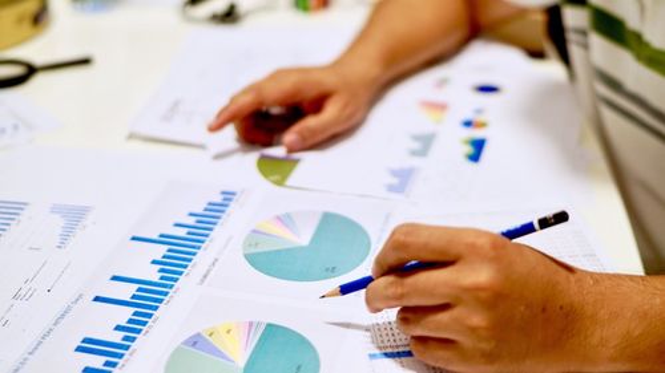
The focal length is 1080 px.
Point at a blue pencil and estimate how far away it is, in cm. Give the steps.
Position in the image: (416, 264)
Edge pixels: (321, 296), (568, 217)
Size in the image = √((568 - 321)² + (296 - 217)²) = 259 px
True size ≈ 15.0 cm
Distance from the camera = focal length · true size / size in the image = 1080 · 15.0 / 259 = 62.5 cm
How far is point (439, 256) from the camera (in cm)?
59.3
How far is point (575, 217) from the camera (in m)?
0.715
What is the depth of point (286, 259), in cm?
67.8
